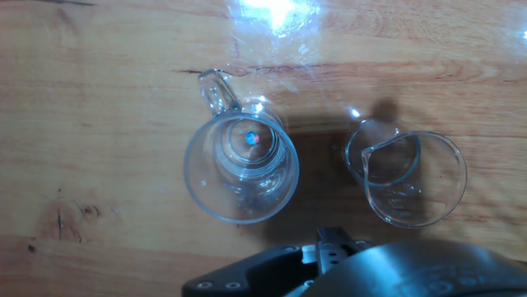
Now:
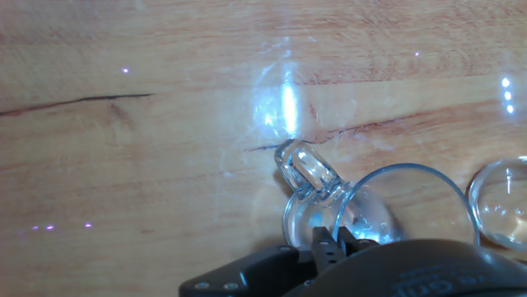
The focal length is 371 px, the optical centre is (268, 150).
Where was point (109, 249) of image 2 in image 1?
[54, 134]
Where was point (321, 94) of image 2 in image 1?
[246, 31]
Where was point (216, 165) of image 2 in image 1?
[147, 79]
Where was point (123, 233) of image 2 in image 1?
[66, 123]
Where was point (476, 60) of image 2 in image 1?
[387, 23]
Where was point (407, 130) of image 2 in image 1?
[313, 77]
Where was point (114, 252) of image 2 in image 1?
[58, 136]
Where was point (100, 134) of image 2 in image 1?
[47, 34]
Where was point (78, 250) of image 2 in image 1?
[29, 130]
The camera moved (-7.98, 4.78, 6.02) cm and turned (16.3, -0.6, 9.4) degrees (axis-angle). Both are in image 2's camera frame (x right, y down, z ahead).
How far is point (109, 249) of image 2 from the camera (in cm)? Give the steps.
Same point in image 1: (54, 134)
Lens distortion: small
With the camera's turn undone = (54, 134) rotated by (-16.3, 0.6, -9.4) degrees = (59, 278)
Shift in x = 59 - 109 = -50 px
Pixels from centre = 59 - 268 = -209 px
Depth = (focal length * move right - pixels from centre * move ahead) / shift = (371 * (-7.98) - (-209) * 6.02) / (-50) = (-2960.58 - (-1258.18)) / (-50) = -1702.4 / (-50) = 34.0 cm
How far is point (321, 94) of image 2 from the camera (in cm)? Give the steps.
Same point in image 1: (246, 31)
Lens distortion: small
With the camera's turn undone = (246, 31) rotated by (-16.3, 0.6, -9.4) degrees = (241, 145)
Shift in x = 241 - 321 = -80 px
Pixels from centre = 241 - 268 = -27 px
Depth = (focal length * move right - pixels from centre * move ahead) / shift = (371 * (-7.98) - (-27) * 6.02) / (-80) = (-2960.58 - (-162.54)) / (-80) = -2798.04 / (-80) = 35.0 cm
